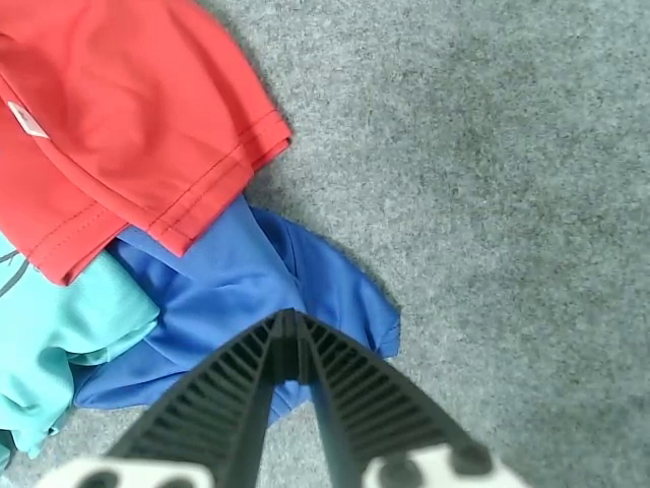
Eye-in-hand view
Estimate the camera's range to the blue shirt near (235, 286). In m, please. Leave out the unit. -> 0.240
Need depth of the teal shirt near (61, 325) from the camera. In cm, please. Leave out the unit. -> 22.1
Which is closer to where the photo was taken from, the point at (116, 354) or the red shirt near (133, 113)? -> red shirt near (133, 113)
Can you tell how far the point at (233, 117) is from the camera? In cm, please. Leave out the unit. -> 25.0
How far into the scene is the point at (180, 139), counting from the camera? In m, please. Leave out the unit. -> 0.229
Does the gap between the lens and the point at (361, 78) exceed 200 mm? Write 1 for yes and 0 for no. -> 1
